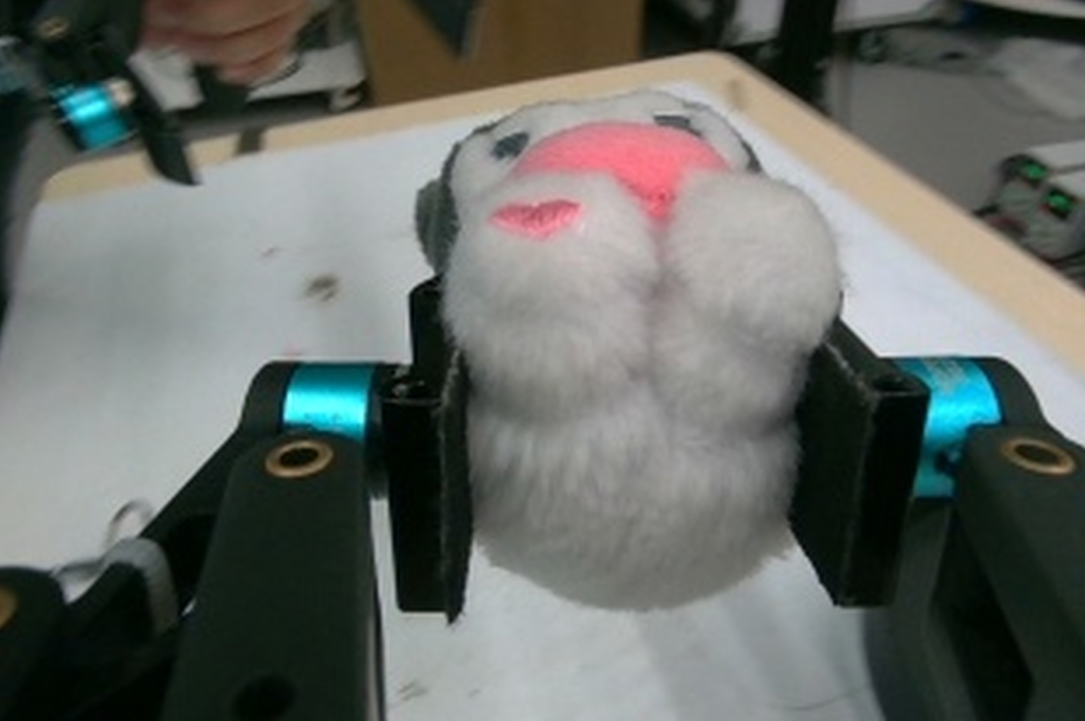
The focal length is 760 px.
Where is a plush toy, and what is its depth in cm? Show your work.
Location: (635, 260)
Opposite edges: (469, 381), (834, 313)
Apparent span = √((834 - 469)² + (381 - 313)²) = 371 px
Actual span ≈ 3.9 cm
Distance from the camera = focal length · actual span / apparent span = 760 · 3.9 / 371 = 8.0 cm
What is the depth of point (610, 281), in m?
0.075
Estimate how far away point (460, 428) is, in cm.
8.0
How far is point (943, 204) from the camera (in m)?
0.523
